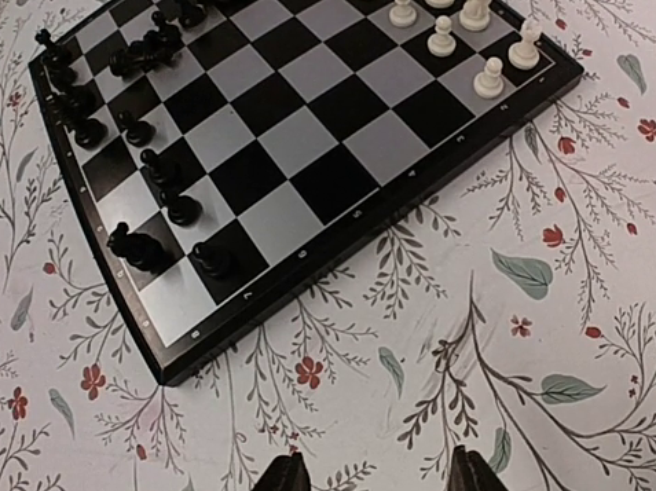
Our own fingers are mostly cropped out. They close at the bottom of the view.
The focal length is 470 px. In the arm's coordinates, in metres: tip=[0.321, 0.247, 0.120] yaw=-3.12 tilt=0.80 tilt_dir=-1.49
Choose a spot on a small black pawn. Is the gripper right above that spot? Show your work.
Small black pawn: at (184, 209)
Spot straight below the gripper: (389, 435)
Gap right in the image ≈ -0.099 m
Gap up in the image ≈ 0.106 m
Image right, in the arm's axes = (cos(yaw), sin(yaw)) = (cos(-3.12), sin(-3.12)) = (-1.000, -0.022)
Image up, in the arm's axes = (-sin(yaw), cos(yaw)) = (0.022, -1.000)
Move = gap right * image right + gap up * image up = -0.099 * (-1.000, -0.022) + 0.106 * (0.022, -1.000) = (0.101, -0.104) m
Goal = tip + move = (0.321, 0.247) + (0.101, -0.104) = (0.422, 0.143) m
Length of the move = sqrt(0.101^2 + (-0.104)^2) = 0.145 m
Lined up (within 0.02 m)? 0.145 >= 0.02, so no
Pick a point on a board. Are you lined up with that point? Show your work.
Board: at (310, 118)
Spot straight below the gripper: (389, 435)
Gap right in the image ≈ -0.037 m
Gap up in the image ≈ 0.157 m
Image right, in the arm's axes = (cos(yaw), sin(yaw)) = (cos(-3.12), sin(-3.12)) = (-1.000, -0.022)
Image up, in the arm's axes = (-sin(yaw), cos(yaw)) = (0.022, -1.000)
Move = gap right * image right + gap up * image up = -0.037 * (-1.000, -0.022) + 0.157 * (0.022, -1.000) = (0.040, -0.156) m
Goal = tip + move = (0.321, 0.247) + (0.040, -0.156) = (0.361, 0.091) m
Length of the move = sqrt(0.040^2 + (-0.156)^2) = 0.161 m
Lined up (within 0.02 m)? 0.161 >= 0.02, so no
